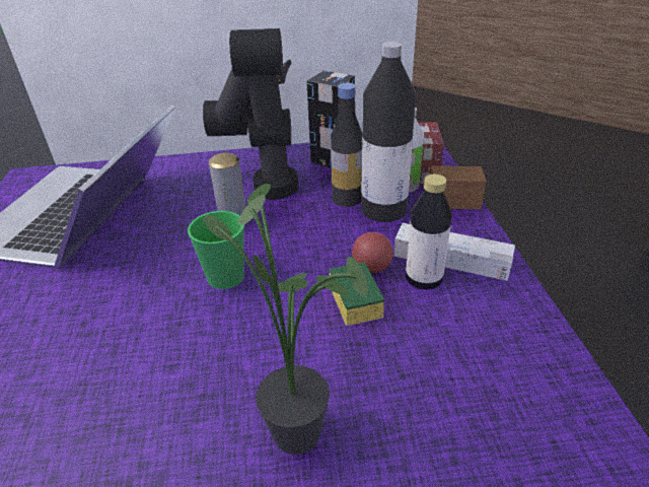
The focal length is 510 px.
Prompt: How far apart are the bottle located at 387,138 and the laptop located at 94,203 in real space, point to point?
[1] 36.1 inches
[2] 19.7 inches
[3] 121.0 inches
[4] 66.0 inches
Response: [2]

Prompt: What distance is the laptop located at 94,203 from the camera at?
[1] 68.1 inches
[2] 33.6 inches
Response: [2]

Prompt: does the camera sit more than 24 inches from the can located at 227,183
[1] Yes
[2] No
Response: [1]

Prompt: in the picture how much farther away the spot at pixel 603,242 is than the spot at pixel 370,207
[1] 43.6 inches
[2] 22.1 inches
Response: [1]

Prompt: Distance, the box located at 467,254 to the spot at pixel 420,229?
[1] 4.8 inches
[2] 13.2 inches
[3] 7.9 inches
[4] 21.9 inches
Response: [1]

Prompt: Compute the depth of the box located at 467,254 in camera coordinates.
[1] 15.0 inches
[2] 32.4 inches
[3] 22.0 inches
Response: [2]

Prompt: For the spot at pixel 395,157 and the spot at pixel 139,458, which is farther from the camera?
[1] the spot at pixel 395,157
[2] the spot at pixel 139,458
Response: [1]

Prompt: Report the depth value at the bottle located at 387,138.
[1] 23.6 inches
[2] 33.8 inches
Response: [2]

